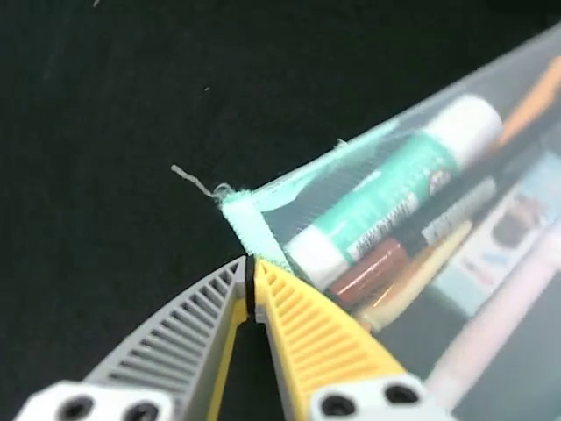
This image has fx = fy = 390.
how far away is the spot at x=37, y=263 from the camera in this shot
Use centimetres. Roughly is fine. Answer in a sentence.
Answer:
In camera coordinates, the spot at x=37, y=263 has a depth of 14 centimeters.
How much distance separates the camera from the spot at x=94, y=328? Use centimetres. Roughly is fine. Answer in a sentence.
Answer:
Measured from the camera, the spot at x=94, y=328 is 14 centimeters away.
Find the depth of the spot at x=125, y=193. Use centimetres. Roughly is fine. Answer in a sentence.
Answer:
From the viewpoint of this photo, the spot at x=125, y=193 is 15 centimeters away.
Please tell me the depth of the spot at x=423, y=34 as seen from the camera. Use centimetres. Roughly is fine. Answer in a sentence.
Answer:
The camera sees the spot at x=423, y=34 at a depth of 16 centimeters.
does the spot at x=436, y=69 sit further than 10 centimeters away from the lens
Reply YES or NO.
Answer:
YES.
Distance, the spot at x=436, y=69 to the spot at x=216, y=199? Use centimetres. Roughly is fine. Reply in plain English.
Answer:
Straight-line distance, the spot at x=436, y=69 to the spot at x=216, y=199: 10 centimeters.
